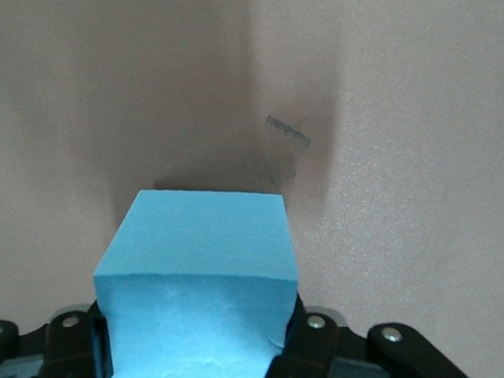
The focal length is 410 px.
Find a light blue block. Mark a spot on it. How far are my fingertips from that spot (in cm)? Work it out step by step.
Where the fingertips would meet: at (204, 300), depth ≈ 16.4 cm
Light blue block: at (196, 275), depth ≈ 11.7 cm
Ahead = object depth − fingertip depth = 11.7 − 16.4 = -4.7 cm
Right of the fingertips ≈ 0.0 cm
Down from the fingertips ≈ -2.5 cm
Total distance = √(ahead² + right² + down²) = √((-4.7)² + 0.0² + (-2.5)²) = 5.3 cm
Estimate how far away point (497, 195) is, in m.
0.157
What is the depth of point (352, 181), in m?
0.162
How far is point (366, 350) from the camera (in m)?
0.109
